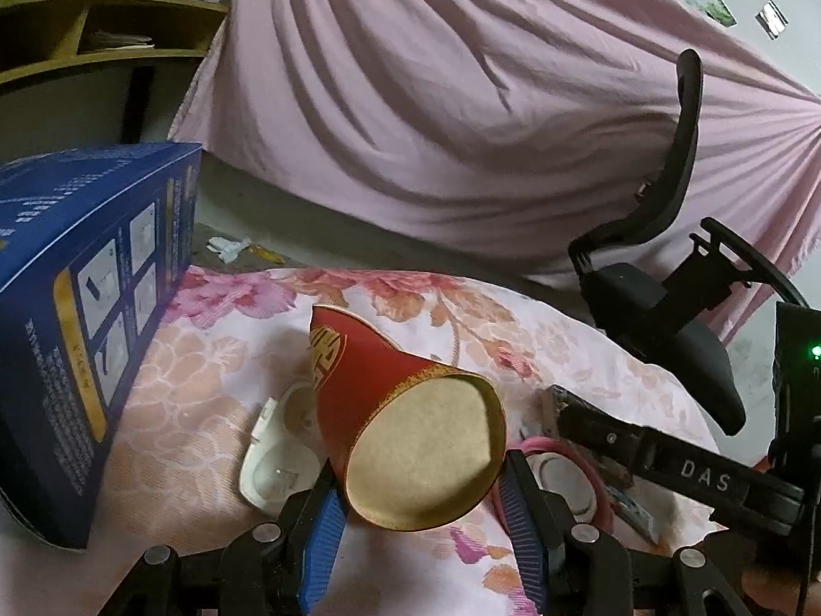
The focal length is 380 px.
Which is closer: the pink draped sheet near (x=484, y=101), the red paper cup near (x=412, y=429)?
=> The pink draped sheet near (x=484, y=101) and the red paper cup near (x=412, y=429) differ in depth, and the closer of them is the red paper cup.
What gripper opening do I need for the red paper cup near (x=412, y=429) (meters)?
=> From the image, the width of the red paper cup near (x=412, y=429) is estimated at 0.060 m.
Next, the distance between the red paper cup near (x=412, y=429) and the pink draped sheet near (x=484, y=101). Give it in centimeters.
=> The distance of the red paper cup near (x=412, y=429) from the pink draped sheet near (x=484, y=101) is about 91.8 cm.
